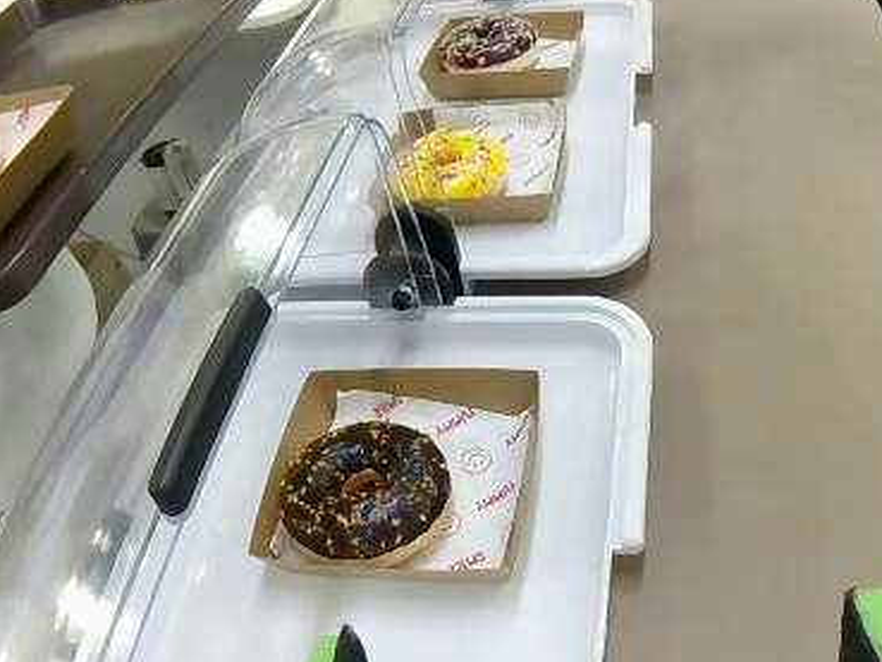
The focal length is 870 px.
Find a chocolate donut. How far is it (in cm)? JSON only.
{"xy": [366, 491], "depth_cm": 45.1}
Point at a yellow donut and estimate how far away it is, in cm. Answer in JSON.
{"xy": [450, 163], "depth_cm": 65.3}
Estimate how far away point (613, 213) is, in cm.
62.4
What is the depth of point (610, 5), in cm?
85.3
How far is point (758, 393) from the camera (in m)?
0.508
